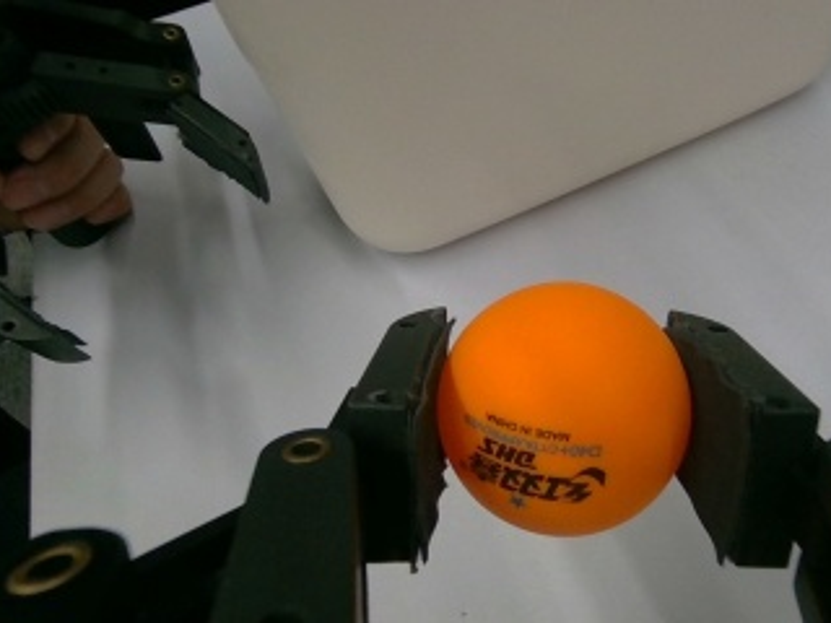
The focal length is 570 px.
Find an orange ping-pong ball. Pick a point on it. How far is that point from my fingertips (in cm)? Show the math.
Where the fingertips would meet: pixel (545, 344), depth ≈ 11.2 cm
Orange ping-pong ball: pixel (557, 403), depth ≈ 6.7 cm
Forward = object depth − fingertip depth = 6.7 − 11.2 = -4.5 cm
Right of the fingertips ≈ -0.2 cm
Down from the fingertips ≈ 0.4 cm
Total distance = √(forward² + right² + down²) = √((-4.5)² + (-0.2)² + 0.4²) = 4.5 cm
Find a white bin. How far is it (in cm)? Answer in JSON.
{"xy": [523, 99], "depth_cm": 19.4}
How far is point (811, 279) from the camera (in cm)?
22.2
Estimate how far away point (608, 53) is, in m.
0.192
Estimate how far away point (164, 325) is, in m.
0.249
